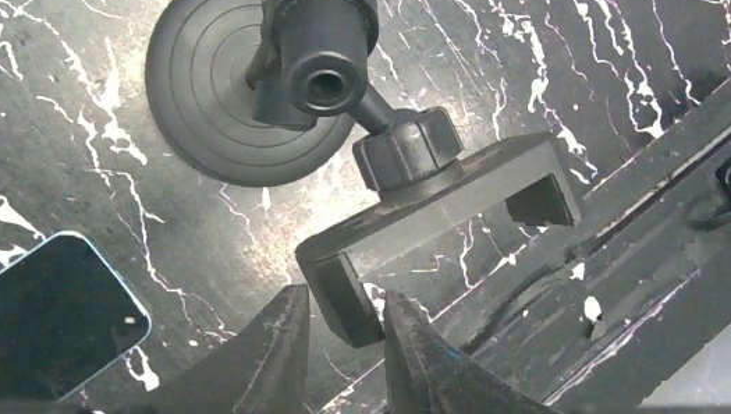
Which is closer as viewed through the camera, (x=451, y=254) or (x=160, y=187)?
(x=160, y=187)

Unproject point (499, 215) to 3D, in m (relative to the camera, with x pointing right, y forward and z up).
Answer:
(0.083, 0.380, -0.006)

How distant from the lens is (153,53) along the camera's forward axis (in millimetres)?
306

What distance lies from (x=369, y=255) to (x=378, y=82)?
219mm

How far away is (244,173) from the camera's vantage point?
32.8cm

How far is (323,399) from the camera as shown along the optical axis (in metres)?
0.357

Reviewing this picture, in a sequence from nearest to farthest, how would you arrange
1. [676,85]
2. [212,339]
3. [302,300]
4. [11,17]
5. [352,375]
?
[302,300] < [11,17] < [212,339] < [352,375] < [676,85]

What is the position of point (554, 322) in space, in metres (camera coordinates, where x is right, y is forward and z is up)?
(0.127, 0.405, -0.078)

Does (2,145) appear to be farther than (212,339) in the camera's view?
No

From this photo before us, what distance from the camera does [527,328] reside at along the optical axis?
39.9 centimetres

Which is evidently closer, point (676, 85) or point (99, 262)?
point (99, 262)

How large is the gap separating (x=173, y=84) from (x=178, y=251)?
0.288 feet

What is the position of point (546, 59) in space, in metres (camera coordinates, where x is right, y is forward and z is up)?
(0.111, 0.378, 0.091)

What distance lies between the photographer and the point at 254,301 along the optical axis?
13.30 inches

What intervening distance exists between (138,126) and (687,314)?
389 mm

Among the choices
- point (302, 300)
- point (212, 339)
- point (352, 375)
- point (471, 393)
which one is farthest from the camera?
point (352, 375)

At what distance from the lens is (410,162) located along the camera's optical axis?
0.149 m

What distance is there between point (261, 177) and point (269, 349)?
0.781ft

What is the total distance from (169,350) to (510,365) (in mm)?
218

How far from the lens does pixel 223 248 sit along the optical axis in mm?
329

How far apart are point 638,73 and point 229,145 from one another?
0.268 metres

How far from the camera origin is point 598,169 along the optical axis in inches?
15.69

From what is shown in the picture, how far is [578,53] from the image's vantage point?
1.262ft
